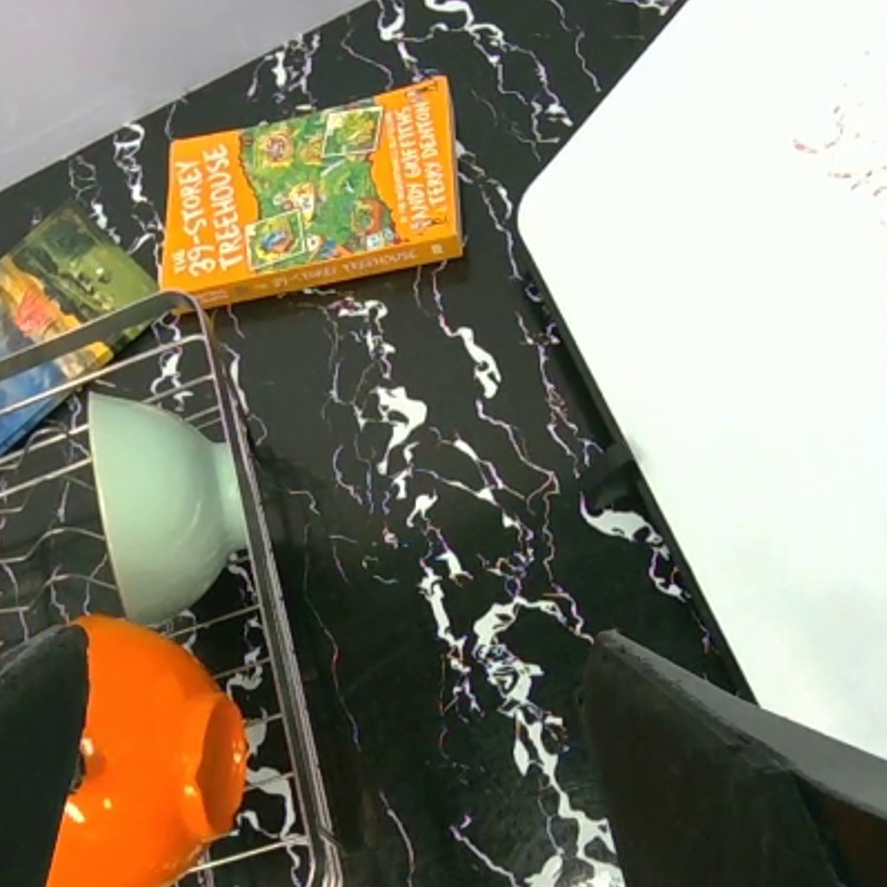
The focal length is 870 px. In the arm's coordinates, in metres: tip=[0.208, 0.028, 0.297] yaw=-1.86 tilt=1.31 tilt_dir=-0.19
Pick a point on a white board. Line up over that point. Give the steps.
White board: pixel (783, 232)
Where the gripper would land: (540, 829)
Gap right in the picture ≈ 0.138 m
Gap up in the picture ≈ 0.228 m
Picture right, in the arm's axes = (cos(yaw), sin(yaw)) = (cos(-1.86), sin(-1.86)) = (-0.285, -0.958)
Picture up, in the arm's axes = (-sin(yaw), cos(yaw)) = (0.958, -0.285)
Move = gap right * picture right + gap up * picture up = 0.138 * (-0.285, -0.958) + 0.228 * (0.958, -0.285) = (0.179, -0.197) m
New position = tip + move = (0.208, 0.028) + (0.179, -0.197) = (0.387, -0.169) m
Distance to move = sqrt(0.179^2 + (-0.197)^2) = 0.266 m
Lined up already (within 0.02 m)? 0.266 >= 0.02, so no
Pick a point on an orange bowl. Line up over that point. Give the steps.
Orange bowl: pixel (156, 796)
Where the gripper would land: (540, 829)
Gap right in the picture ≈ -0.109 m
Gap up in the picture ≈ 0.000 m
Picture right, in the arm's axes = (cos(yaw), sin(yaw)) = (cos(-1.86), sin(-1.86)) = (-0.285, -0.958)
Picture up, in the arm's axes = (-sin(yaw), cos(yaw)) = (0.958, -0.285)
Move = gap right * picture right + gap up * picture up = -0.109 * (-0.285, -0.958) + 0.000 * (0.958, -0.285) = (0.031, 0.104) m
New position = tip + move = (0.208, 0.028) + (0.031, 0.104) = (0.239, 0.132) m
Distance to move = sqrt(0.031^2 + 0.104^2) = 0.109 m
Lined up already (within 0.02 m)? 0.109 >= 0.02, so no
